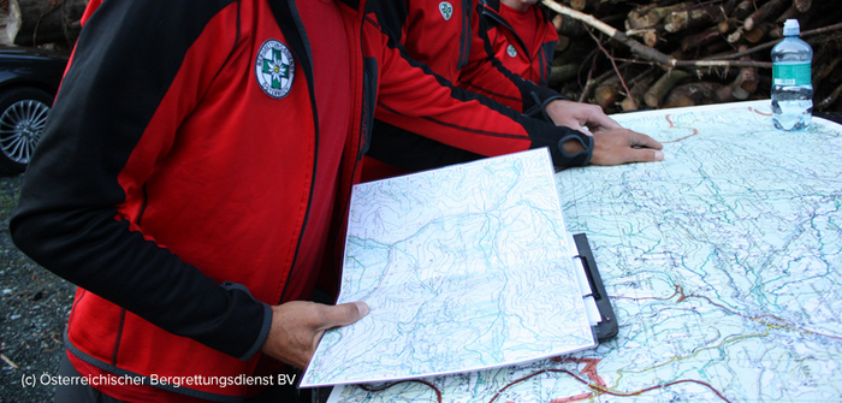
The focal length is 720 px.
- Width across the large topographic map at <456, 274>, please. Answer in a sentence.
- It measures about 26.8 cm.
- Let me know the length of the round rescue badge at <274, 69>. Answer in a sentence.
- It's 7.2 cm long.
- Quick check: width of the plastic water bottle? Tell me briefly.
- Probably around 7.4 cm.
- How long do you think the plastic water bottle is? Answer in a sentence.
- I make the plastic water bottle about 20.9 cm.
- Can you tell how far the large topographic map at <456, 274> is from the camera? Tell me briefly.
- 92.0 cm from the camera.
